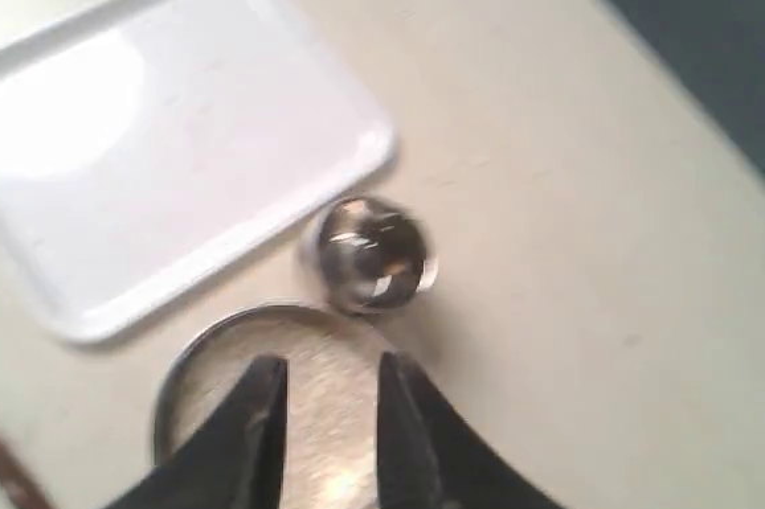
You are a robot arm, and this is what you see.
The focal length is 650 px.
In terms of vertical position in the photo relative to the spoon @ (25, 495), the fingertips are further up.
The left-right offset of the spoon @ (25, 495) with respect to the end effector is 168 mm to the left.
